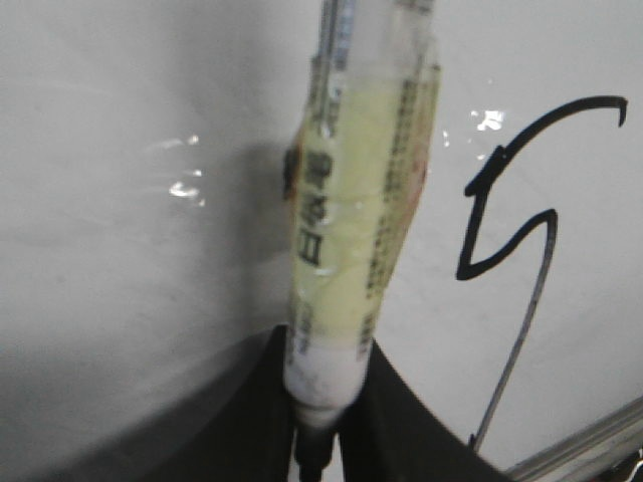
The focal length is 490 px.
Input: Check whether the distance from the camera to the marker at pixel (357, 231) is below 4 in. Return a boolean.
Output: True
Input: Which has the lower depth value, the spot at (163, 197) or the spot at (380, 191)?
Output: The spot at (380, 191).
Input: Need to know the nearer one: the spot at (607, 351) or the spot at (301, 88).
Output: The spot at (301, 88).
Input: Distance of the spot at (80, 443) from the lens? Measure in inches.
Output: Approximately 4.3 in.
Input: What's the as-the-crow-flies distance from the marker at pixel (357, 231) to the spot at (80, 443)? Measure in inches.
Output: Approximately 3.3 in.
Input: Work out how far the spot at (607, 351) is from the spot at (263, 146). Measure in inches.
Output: Approximately 6.0 in.
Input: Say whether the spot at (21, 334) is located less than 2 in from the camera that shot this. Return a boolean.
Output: False
